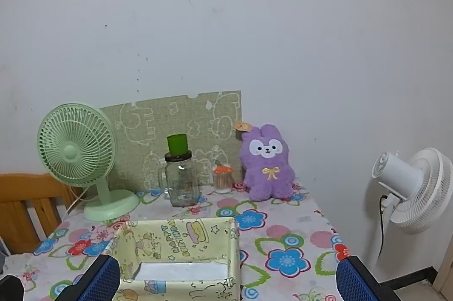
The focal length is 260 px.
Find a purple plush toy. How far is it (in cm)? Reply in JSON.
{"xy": [270, 176], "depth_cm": 66.7}
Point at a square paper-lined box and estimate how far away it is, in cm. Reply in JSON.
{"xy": [202, 247], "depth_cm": 43.4}
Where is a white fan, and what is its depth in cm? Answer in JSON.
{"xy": [419, 186], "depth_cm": 63.6}
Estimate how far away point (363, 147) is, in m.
0.80
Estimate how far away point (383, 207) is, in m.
0.72
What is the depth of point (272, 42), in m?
0.67
